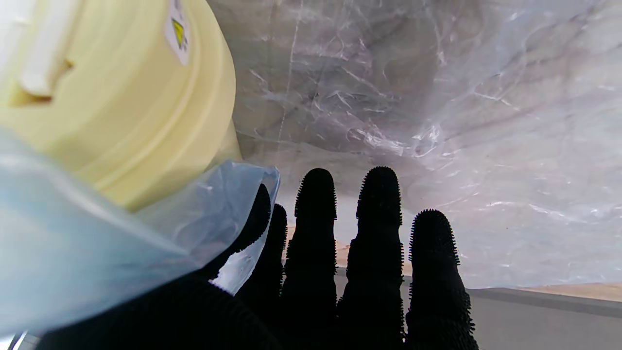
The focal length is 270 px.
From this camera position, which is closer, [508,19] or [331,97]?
[508,19]

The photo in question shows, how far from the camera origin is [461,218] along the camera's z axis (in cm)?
18.6

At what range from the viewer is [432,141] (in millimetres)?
126

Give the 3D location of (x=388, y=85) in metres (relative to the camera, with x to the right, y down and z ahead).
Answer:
(0.033, -0.039, 0.104)

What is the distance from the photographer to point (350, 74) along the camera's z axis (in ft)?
0.337

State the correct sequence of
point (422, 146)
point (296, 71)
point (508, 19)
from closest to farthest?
point (508, 19) < point (296, 71) < point (422, 146)

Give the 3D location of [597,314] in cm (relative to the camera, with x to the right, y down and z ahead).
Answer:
(34.2, 15.2, 30.1)

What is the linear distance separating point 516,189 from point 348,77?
117 millimetres

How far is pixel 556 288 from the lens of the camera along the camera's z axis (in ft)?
1.033

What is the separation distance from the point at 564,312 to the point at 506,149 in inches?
13.53

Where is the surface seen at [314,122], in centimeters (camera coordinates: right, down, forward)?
(0.5, -3.0, 13.2)

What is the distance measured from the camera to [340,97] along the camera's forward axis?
4.50 inches

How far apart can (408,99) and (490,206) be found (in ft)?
0.348

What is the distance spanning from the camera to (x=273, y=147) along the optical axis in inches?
6.21

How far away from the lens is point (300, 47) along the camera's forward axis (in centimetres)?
9.7

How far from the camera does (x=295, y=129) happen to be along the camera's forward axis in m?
0.139

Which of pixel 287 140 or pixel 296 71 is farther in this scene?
pixel 287 140

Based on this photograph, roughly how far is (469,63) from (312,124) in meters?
0.069

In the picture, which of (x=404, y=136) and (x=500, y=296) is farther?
(x=500, y=296)

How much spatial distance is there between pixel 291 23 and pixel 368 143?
68 mm

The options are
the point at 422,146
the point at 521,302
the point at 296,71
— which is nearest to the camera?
the point at 296,71

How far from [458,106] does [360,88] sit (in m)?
0.040

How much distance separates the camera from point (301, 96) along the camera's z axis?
0.119 meters
